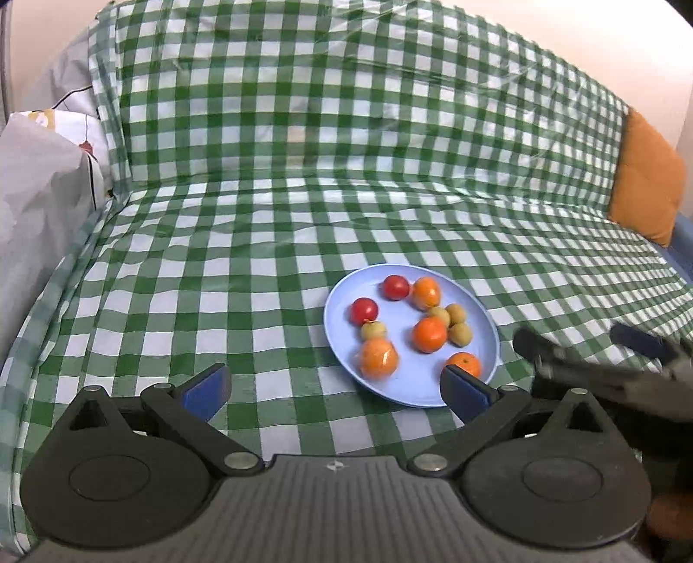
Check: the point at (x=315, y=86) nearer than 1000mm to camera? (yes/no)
Yes.
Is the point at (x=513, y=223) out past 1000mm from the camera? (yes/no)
No.
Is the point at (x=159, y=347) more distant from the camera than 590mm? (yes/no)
No.
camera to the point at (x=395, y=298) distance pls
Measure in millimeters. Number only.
393
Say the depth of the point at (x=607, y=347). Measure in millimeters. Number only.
366
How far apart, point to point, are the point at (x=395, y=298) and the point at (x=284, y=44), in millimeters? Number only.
496
